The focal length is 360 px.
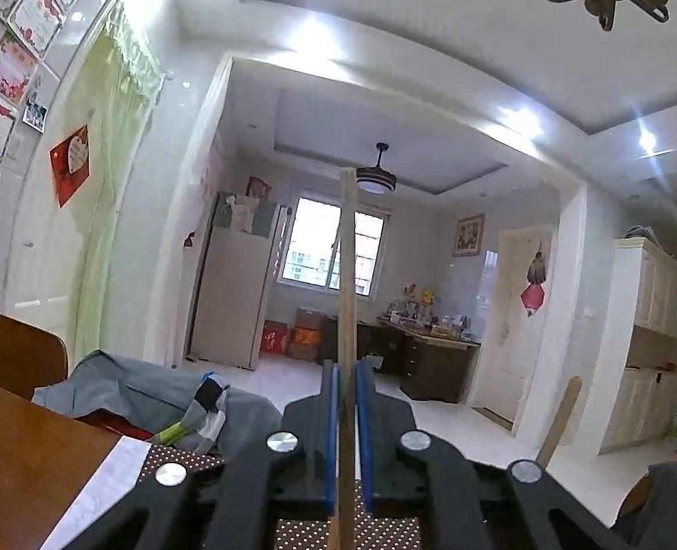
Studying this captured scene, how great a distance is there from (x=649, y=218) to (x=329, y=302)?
13.194 feet

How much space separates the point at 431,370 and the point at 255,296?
6.334ft

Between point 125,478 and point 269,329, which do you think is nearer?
point 125,478

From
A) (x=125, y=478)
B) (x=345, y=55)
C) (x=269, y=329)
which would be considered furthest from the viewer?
(x=269, y=329)

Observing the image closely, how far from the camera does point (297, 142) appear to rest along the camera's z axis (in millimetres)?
3701

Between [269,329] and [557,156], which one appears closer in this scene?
[557,156]

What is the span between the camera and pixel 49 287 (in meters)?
1.328

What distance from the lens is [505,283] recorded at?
344.4cm

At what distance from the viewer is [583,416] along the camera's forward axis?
2.547 meters

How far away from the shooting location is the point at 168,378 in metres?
0.636

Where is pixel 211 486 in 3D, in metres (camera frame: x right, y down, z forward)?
(-0.029, 0.048, 0.068)

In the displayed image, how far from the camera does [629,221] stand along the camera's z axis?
2621 mm

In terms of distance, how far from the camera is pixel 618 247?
2.536 m

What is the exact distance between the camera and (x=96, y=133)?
4.561ft

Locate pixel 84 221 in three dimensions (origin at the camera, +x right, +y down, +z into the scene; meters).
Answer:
(-1.377, -0.294, 1.582)

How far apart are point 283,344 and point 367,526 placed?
4.090 metres

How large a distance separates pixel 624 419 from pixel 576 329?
44.85 inches

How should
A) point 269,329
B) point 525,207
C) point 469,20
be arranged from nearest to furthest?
point 469,20
point 525,207
point 269,329

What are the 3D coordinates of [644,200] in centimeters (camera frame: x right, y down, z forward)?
(297.1, -74.7, 249.8)

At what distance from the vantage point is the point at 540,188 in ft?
10.103

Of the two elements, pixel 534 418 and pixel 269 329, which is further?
pixel 269 329

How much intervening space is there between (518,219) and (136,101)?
11.406ft

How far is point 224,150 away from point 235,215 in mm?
648
